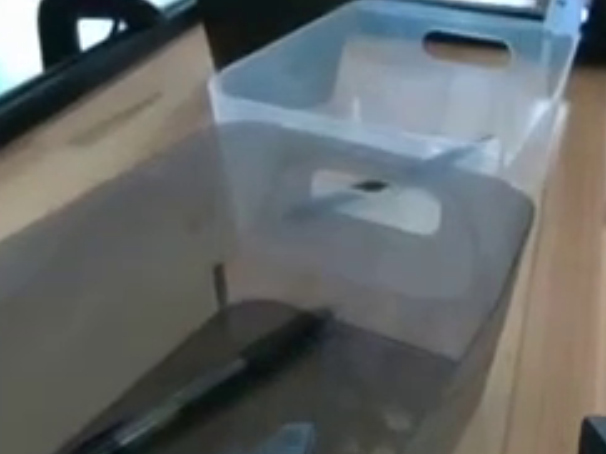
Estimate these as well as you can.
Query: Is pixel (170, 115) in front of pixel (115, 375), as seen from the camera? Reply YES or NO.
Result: NO
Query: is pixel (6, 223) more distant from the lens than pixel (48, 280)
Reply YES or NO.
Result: YES
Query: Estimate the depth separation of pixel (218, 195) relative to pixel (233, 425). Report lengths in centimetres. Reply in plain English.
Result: 4.9cm.
